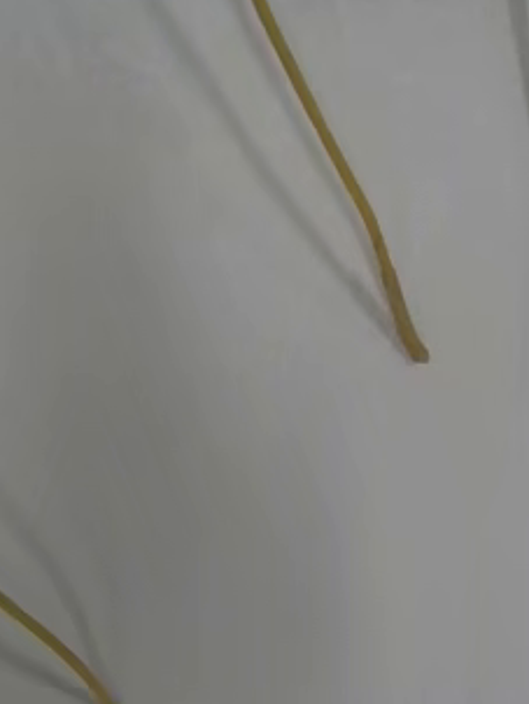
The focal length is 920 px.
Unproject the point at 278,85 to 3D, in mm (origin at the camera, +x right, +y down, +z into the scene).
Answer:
(3, -68, 238)

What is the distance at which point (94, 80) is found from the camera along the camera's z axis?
0.688 feet

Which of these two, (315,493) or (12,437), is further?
(315,493)

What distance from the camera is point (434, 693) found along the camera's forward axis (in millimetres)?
318

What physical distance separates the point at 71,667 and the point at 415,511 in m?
0.121

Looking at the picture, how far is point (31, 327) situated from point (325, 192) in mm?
90

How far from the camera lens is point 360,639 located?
29.3 cm

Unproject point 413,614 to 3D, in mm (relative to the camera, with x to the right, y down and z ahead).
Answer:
(49, 87, 304)

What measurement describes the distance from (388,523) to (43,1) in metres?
0.181

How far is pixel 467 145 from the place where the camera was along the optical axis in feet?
0.917

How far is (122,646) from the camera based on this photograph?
0.793 feet

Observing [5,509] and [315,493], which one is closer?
[5,509]

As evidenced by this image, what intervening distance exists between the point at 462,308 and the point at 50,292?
0.447ft

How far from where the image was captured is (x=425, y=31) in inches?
10.32

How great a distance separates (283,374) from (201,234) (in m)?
0.047

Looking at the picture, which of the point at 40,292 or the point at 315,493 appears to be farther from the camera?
the point at 315,493

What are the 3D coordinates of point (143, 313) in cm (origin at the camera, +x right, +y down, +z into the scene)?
(-3.0, -0.9, 22.7)

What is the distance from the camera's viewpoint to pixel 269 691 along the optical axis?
275mm

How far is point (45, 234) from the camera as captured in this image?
210 millimetres

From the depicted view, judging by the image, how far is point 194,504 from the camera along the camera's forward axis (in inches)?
9.71

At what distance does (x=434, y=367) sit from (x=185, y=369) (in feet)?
0.292
